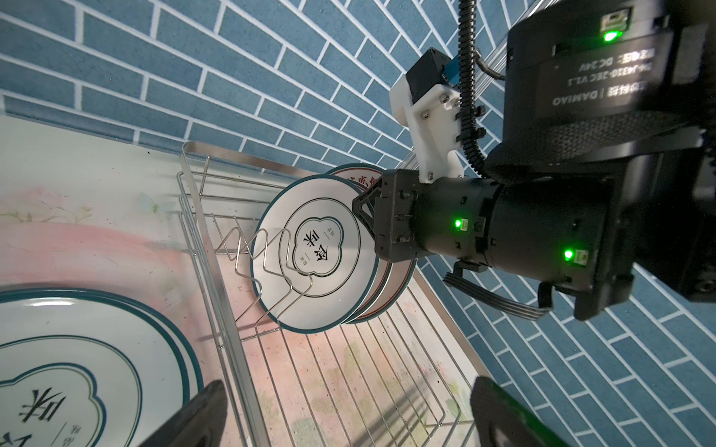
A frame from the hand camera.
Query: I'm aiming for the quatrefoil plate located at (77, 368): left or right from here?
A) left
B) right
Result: A) left
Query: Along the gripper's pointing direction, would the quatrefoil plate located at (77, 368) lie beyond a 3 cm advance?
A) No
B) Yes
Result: B) Yes
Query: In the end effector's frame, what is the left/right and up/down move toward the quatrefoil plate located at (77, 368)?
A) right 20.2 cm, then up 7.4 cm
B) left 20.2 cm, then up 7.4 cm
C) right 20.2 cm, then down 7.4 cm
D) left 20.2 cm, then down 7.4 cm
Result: D) left 20.2 cm, then down 7.4 cm
